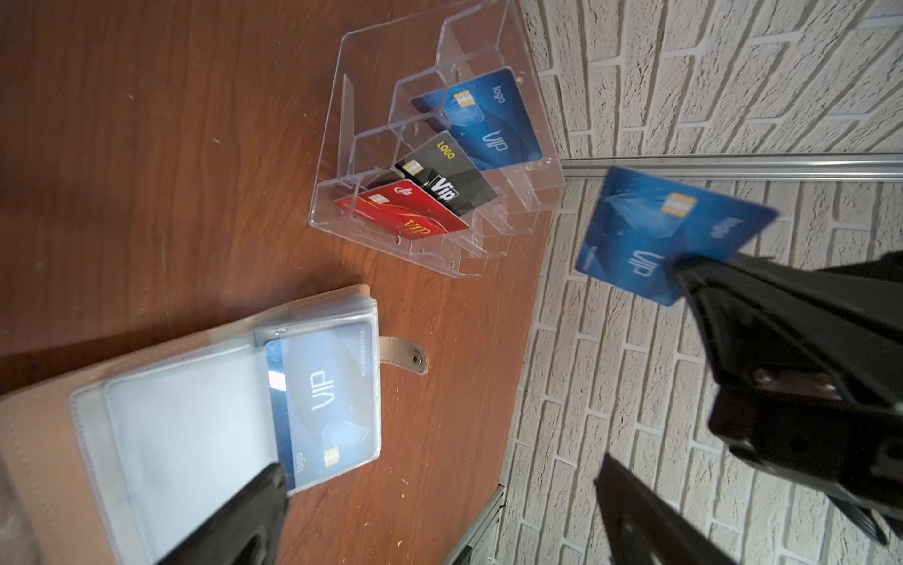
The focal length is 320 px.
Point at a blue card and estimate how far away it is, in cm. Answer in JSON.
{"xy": [650, 230], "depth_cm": 17.7}
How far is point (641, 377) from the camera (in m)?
0.663
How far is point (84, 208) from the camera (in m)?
0.107
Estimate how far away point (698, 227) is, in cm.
16.6
